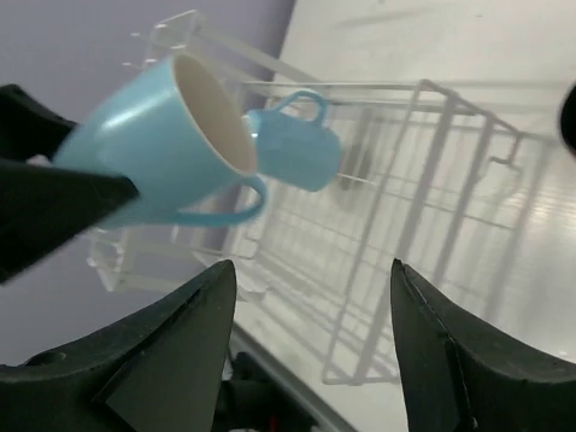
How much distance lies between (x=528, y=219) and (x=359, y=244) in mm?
213

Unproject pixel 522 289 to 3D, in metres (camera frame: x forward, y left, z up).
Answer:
(0.393, -0.203, -0.063)

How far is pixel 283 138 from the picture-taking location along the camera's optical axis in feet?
1.750

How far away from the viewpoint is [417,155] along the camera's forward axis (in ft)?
1.726

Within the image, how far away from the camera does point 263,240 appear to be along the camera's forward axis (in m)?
0.768

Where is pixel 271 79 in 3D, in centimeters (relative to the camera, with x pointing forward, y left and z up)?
(87.7, 2.9, 25.2)

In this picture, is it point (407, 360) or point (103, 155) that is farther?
point (103, 155)

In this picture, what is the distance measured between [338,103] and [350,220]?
0.179 meters

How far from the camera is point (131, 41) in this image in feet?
2.513

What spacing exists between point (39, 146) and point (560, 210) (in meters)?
0.407

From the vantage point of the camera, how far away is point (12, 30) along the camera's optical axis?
0.686 m

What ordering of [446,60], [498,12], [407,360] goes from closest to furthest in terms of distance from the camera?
[407,360]
[498,12]
[446,60]

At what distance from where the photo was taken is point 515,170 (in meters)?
0.420

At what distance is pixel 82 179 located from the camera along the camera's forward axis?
26.4 cm

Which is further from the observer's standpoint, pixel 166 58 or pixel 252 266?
pixel 252 266

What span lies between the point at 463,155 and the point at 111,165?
0.347 m

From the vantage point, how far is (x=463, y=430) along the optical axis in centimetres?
6.5

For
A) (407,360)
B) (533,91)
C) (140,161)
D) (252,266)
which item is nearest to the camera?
(407,360)

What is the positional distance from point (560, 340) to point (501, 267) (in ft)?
0.264

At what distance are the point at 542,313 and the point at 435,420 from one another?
34.7 centimetres

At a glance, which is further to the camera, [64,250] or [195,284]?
[64,250]

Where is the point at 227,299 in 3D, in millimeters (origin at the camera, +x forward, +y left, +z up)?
(139, 17, -24)

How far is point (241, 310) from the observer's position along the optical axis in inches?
30.83
